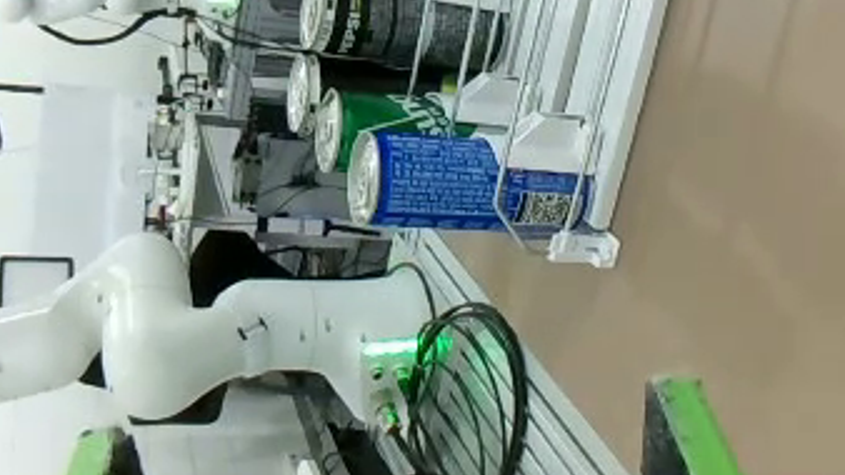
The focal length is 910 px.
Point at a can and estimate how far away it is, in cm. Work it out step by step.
Location: (411, 178)
Edges: (348, 176), (590, 189)
Apparent size = √((590 - 348)² + (189 - 176)²) = 242 px
Physical size ≈ 13.8 cm
Depth = focal length · physical size / apparent size = 910 · 13.8 / 242 = 51.9 cm
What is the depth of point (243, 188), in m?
3.732
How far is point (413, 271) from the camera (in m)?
1.164
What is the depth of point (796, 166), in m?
0.389
